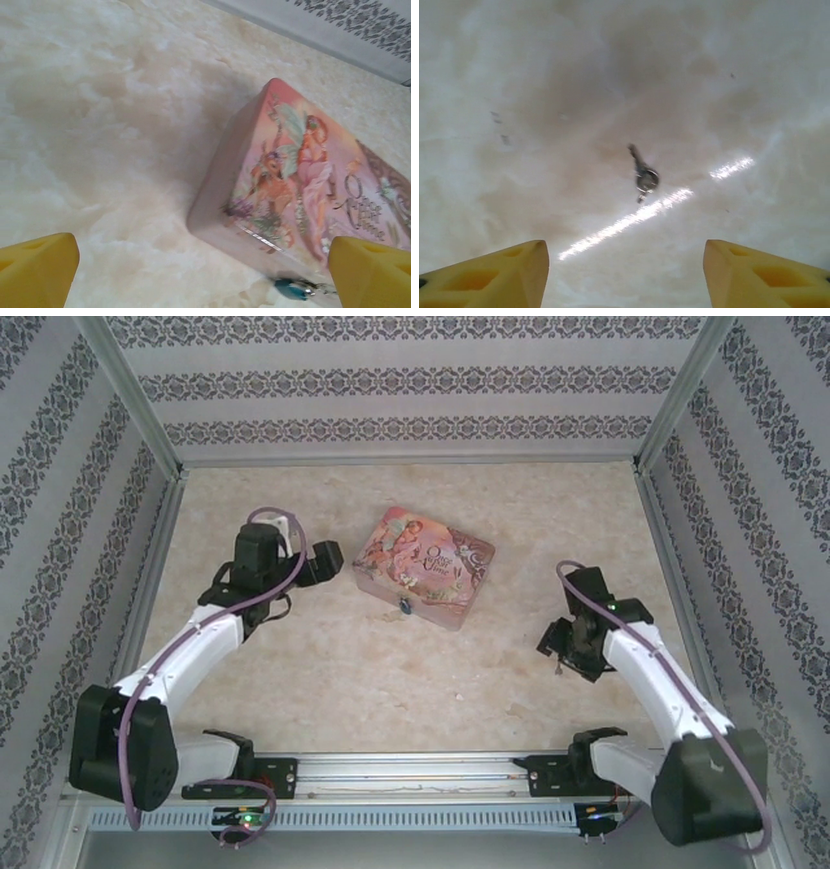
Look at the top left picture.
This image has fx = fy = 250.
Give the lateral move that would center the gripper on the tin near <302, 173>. 9.4 centimetres right
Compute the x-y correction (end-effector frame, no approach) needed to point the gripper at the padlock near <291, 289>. 8.7 centimetres right, 15.3 centimetres down
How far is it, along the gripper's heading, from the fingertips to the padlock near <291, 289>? 9.4 centimetres
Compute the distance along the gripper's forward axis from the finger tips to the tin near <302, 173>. 14.0 centimetres
